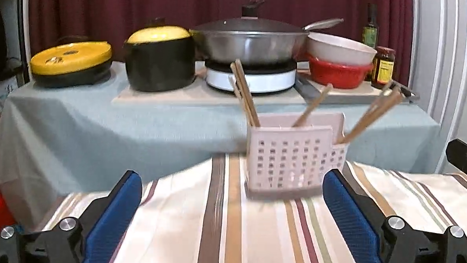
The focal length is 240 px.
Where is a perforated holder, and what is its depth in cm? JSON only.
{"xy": [288, 159], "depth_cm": 39.5}
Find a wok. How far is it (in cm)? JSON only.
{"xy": [257, 42], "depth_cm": 53.1}
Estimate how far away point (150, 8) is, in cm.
94.9
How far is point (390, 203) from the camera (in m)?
0.378
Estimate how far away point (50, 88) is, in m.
0.572
